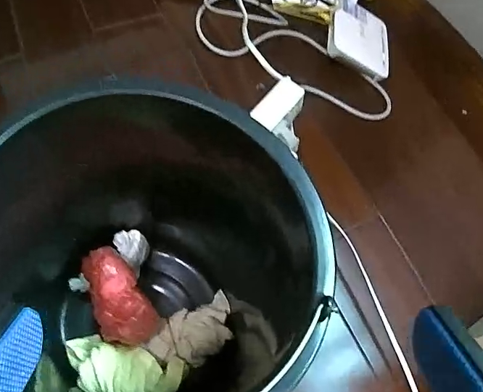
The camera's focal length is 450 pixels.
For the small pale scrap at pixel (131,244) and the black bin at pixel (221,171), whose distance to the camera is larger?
The small pale scrap
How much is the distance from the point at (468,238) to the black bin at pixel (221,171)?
Around 17.2 inches
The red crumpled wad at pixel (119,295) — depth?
Around 15.4 inches
